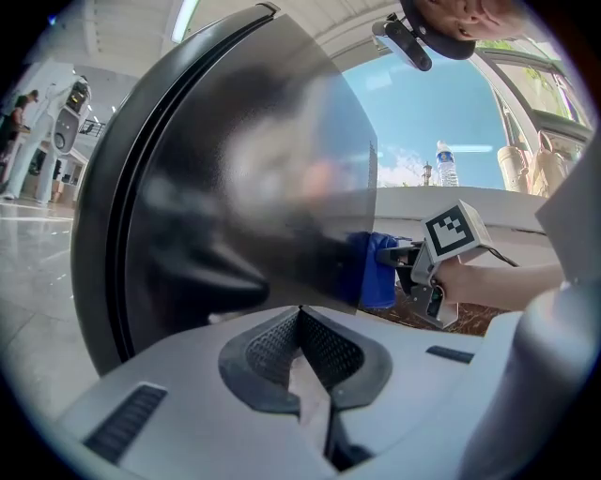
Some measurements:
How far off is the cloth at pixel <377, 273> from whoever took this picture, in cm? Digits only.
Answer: 26.9
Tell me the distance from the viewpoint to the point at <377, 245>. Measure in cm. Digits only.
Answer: 27.4
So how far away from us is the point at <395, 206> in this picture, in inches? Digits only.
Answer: 14.6
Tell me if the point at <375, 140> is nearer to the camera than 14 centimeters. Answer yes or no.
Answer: No
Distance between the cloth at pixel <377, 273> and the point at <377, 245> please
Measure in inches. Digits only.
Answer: 2.3
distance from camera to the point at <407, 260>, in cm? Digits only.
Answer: 20.2
